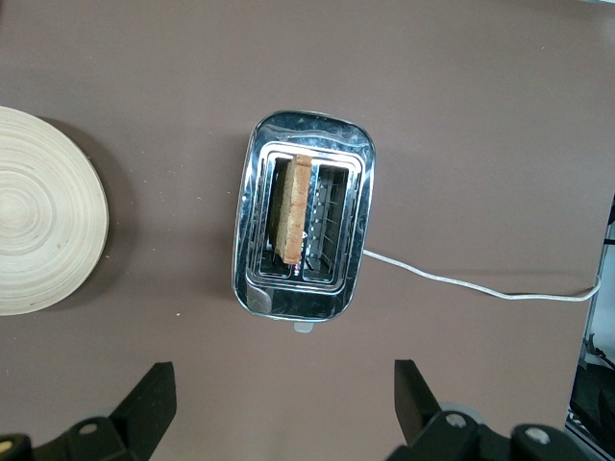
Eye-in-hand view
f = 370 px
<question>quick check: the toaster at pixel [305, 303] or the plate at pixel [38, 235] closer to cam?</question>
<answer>toaster</answer>
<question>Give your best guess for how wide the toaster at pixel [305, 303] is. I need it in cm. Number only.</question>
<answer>15.2</answer>
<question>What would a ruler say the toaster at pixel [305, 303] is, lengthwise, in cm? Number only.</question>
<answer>24.7</answer>
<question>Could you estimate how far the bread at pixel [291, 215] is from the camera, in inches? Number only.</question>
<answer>15.4</answer>
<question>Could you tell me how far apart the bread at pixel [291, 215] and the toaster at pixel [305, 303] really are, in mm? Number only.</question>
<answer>118</answer>
